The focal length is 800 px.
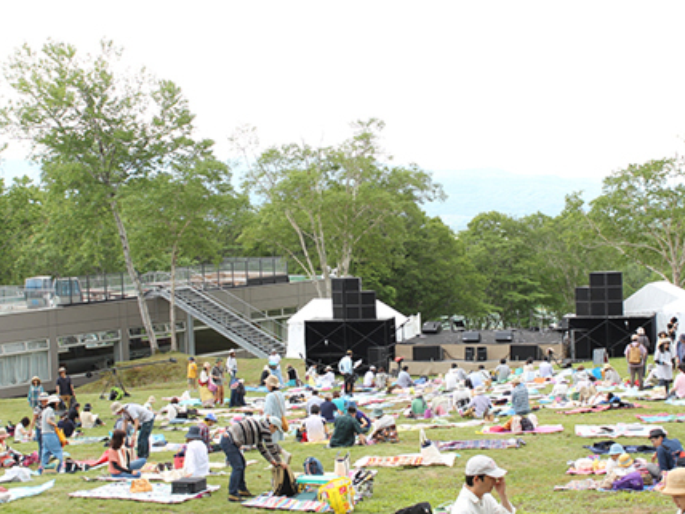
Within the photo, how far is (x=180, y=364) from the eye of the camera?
1349 inches

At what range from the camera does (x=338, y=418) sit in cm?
1469

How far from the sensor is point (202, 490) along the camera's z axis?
1142cm

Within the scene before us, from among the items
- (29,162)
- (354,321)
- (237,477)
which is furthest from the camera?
(29,162)

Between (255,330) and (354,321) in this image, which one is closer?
(354,321)

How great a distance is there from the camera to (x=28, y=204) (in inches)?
1728

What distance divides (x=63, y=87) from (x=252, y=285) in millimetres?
14399

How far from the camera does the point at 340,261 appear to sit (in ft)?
144

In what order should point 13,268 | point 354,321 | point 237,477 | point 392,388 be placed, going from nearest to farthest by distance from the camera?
1. point 237,477
2. point 392,388
3. point 354,321
4. point 13,268

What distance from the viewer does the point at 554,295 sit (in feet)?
203

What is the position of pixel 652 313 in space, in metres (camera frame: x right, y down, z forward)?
(12.11, 2.19, 31.01)

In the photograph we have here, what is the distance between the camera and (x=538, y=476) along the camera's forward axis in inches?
453

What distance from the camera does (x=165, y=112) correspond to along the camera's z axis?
36644 millimetres

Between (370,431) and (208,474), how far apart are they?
396cm

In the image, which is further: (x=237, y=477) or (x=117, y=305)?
(x=117, y=305)

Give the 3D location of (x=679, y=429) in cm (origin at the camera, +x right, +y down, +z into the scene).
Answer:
(598, 307, 1410)

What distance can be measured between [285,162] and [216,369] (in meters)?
24.2

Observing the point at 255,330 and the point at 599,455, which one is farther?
the point at 255,330

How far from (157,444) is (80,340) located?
20820 millimetres

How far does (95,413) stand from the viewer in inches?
830

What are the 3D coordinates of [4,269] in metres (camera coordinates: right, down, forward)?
(-19.09, 0.72, 46.00)

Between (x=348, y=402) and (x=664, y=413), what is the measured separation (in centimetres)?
655

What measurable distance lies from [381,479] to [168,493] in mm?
3053
